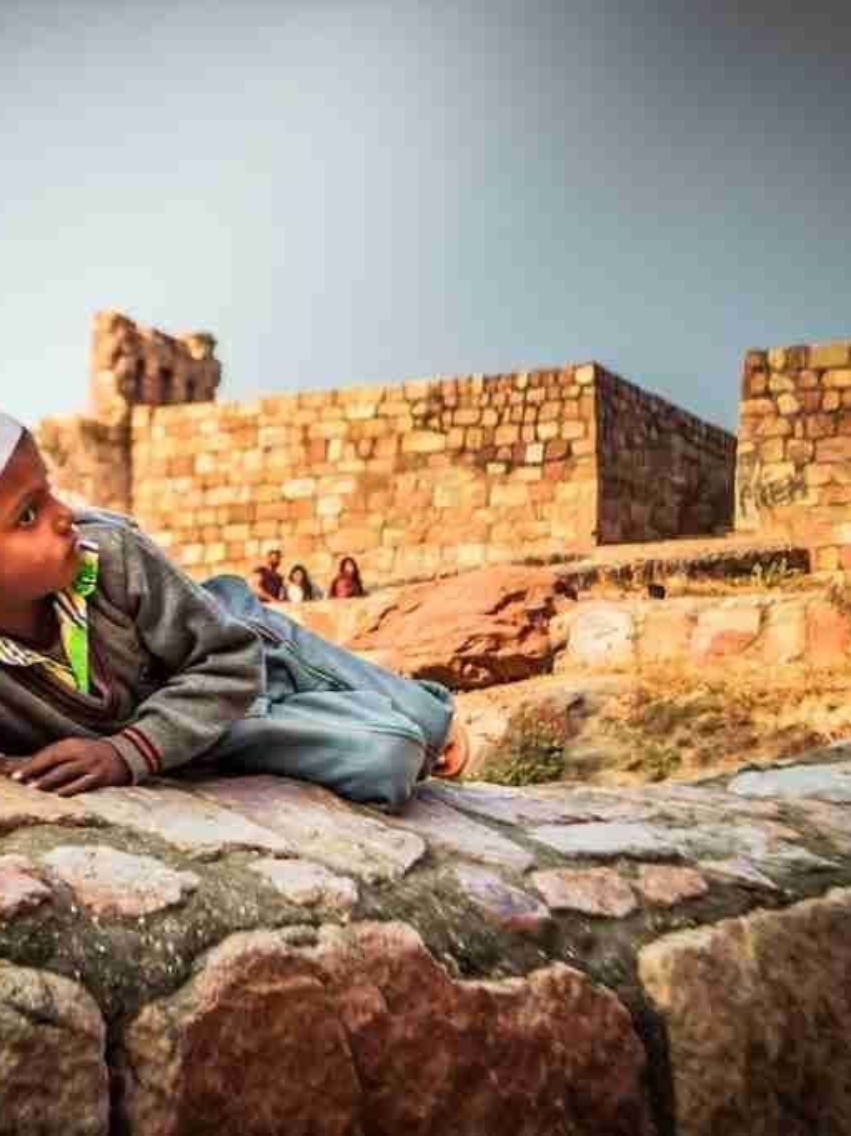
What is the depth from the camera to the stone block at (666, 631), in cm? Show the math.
Edges: (637, 627), (696, 627)
Physical size across the view ~ 29.3 cm
Size in pixels = 696 - 637 = 59 px
Focal length ~ 1190 px
Depth = focal length * physical size / size in pixels = 1190 * 29.3 / 59 = 591.0 cm
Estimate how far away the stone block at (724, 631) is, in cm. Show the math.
Edges: (694, 636), (761, 629)
Physical size across the view ~ 33.7 cm
Size in pixels = sqrt((761 - 694)**2 + (636 - 629)**2) = 67 px
Depth = focal length * physical size / size in pixels = 1190 * 33.7 / 67 = 598.6 cm
